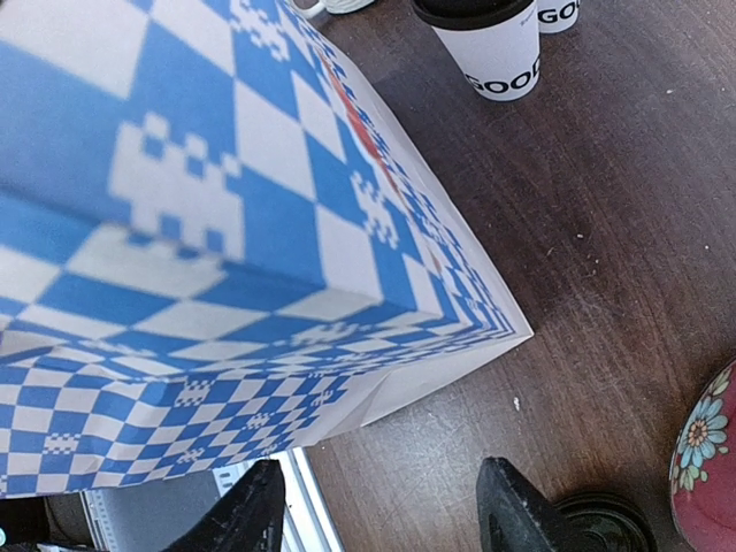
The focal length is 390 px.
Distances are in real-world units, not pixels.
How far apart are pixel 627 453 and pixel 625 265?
12.9 centimetres

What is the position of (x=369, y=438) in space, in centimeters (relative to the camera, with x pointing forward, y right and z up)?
(28.9, -0.3, -13.0)

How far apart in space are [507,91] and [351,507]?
0.360 m

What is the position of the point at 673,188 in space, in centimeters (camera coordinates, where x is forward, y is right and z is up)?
(21.9, 21.6, 6.1)

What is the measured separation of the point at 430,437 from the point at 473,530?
3.19 inches

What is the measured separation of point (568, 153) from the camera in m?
0.260

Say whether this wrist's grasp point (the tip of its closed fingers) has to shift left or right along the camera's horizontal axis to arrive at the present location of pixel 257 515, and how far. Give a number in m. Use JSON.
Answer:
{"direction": "left", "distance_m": 0.029}

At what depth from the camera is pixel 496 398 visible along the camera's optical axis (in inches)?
9.99

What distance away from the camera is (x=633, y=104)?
9.47 inches

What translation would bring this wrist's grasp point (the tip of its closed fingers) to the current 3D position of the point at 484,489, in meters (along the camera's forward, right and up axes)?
(0.000, 0.029, -0.004)

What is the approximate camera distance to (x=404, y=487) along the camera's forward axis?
26.8 centimetres

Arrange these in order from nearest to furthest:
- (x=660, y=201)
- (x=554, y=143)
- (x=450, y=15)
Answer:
(x=450, y=15), (x=660, y=201), (x=554, y=143)

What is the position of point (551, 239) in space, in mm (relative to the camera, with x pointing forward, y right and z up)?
(256, 126, 24)

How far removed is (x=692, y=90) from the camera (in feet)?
0.711

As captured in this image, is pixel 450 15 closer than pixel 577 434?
Yes

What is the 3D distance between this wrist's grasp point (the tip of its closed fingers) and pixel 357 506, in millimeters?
234

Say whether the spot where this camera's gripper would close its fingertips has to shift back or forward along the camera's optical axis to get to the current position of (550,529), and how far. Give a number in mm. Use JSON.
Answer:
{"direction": "back", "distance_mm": 35}

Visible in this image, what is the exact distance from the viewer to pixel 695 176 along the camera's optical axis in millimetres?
212

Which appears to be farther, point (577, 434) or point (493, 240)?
point (493, 240)

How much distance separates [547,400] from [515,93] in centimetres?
23.5

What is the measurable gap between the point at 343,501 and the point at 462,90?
0.366 meters

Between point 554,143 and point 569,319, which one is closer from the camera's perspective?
point 569,319

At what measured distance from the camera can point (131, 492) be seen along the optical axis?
0.417 metres

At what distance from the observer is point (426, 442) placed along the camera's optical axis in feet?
0.883

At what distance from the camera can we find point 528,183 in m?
0.271

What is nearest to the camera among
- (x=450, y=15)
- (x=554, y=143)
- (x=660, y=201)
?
(x=450, y=15)

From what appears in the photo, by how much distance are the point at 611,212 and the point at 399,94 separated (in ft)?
0.701
